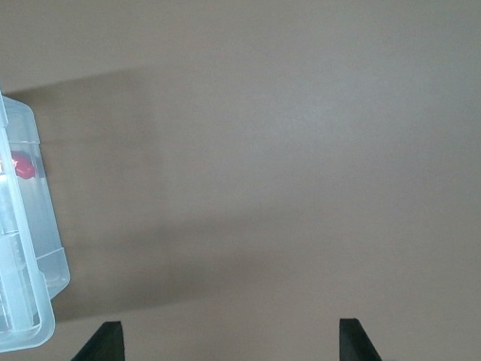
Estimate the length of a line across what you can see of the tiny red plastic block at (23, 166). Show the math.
Actual size ≈ 4.3 cm
Edges: (20, 152), (27, 178)
Size in the image = √((27 − 20)² + (178 − 152)²) = 27 px
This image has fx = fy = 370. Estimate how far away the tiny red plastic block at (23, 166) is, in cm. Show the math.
Distance = focal length × actual size ÷ size in the image = 370 × 4.3 ÷ 27 = 58.9 cm
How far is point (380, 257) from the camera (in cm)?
63.7
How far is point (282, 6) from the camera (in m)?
0.604
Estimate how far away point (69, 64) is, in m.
0.629
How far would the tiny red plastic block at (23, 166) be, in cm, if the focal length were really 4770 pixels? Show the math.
Distance = focal length × actual size ÷ size in the image = 4770 × 4.3 ÷ 27 = 759.7 cm
